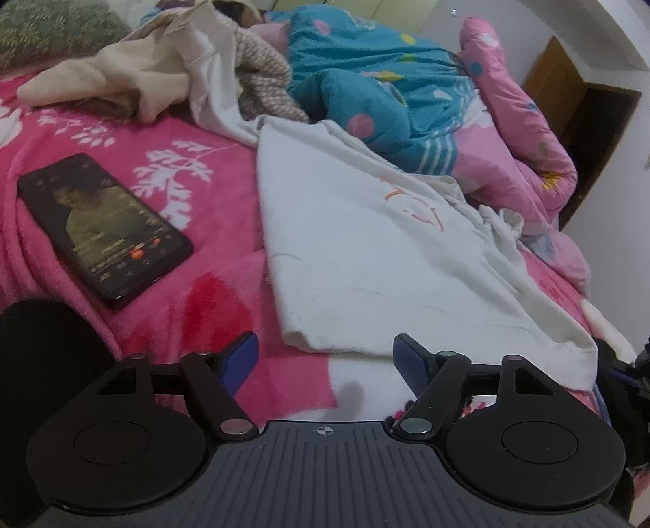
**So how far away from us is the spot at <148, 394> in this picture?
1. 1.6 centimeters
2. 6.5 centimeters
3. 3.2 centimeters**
2.

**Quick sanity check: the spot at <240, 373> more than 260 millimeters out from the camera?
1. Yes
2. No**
2.

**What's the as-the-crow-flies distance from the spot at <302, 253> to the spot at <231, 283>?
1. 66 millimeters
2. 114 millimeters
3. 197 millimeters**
1.

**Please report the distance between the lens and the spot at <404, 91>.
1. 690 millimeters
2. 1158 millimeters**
1.

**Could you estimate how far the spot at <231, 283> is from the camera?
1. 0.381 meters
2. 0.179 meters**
2.

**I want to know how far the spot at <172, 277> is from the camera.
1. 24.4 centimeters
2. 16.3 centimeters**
2.

